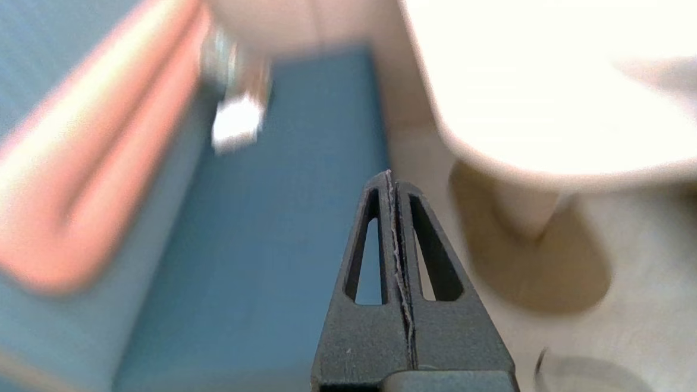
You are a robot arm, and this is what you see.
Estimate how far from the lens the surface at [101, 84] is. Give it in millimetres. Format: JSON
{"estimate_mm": 747}

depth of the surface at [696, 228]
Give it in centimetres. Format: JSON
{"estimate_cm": 108.0}

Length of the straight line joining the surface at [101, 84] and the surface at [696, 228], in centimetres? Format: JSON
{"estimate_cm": 153.1}

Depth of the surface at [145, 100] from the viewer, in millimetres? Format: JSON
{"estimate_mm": 866}

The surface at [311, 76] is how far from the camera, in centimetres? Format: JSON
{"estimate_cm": 130.3}

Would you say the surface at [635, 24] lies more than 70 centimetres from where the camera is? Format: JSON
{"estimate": false}

